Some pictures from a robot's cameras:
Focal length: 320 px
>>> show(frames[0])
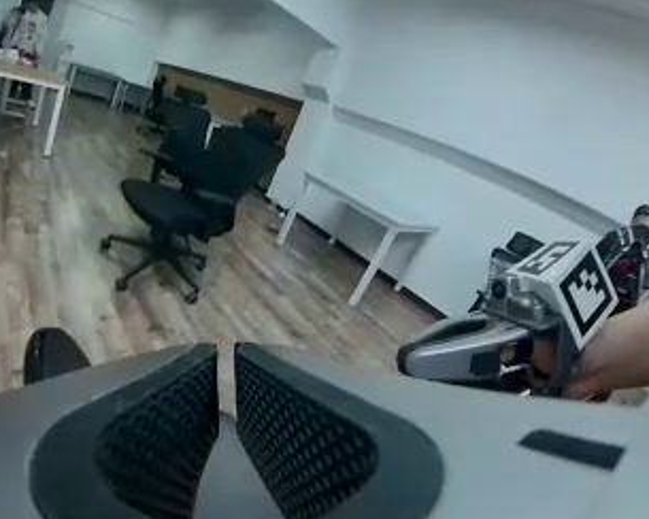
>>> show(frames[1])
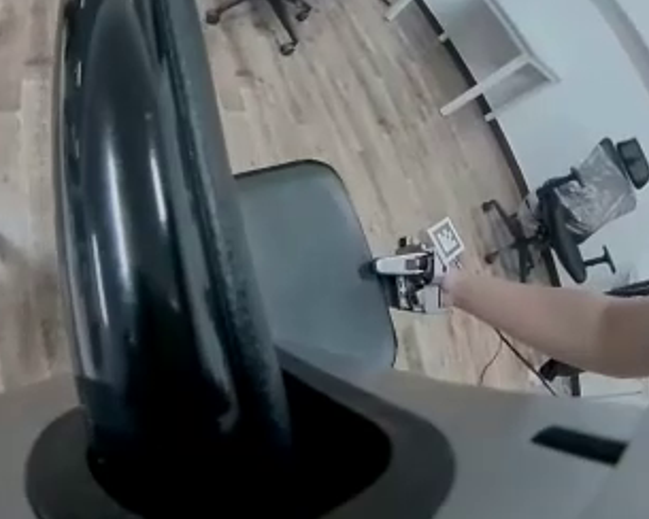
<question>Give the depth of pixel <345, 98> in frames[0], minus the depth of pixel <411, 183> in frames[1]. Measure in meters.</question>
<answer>1.72 m</answer>
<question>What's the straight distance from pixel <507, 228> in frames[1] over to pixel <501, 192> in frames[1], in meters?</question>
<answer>0.30 m</answer>
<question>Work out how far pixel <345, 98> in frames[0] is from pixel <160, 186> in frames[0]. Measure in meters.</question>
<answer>2.55 m</answer>
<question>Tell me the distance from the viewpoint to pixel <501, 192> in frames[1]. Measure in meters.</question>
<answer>2.44 m</answer>
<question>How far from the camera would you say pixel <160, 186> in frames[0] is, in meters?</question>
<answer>1.59 m</answer>
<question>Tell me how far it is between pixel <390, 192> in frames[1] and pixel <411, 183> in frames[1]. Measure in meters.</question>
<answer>0.20 m</answer>
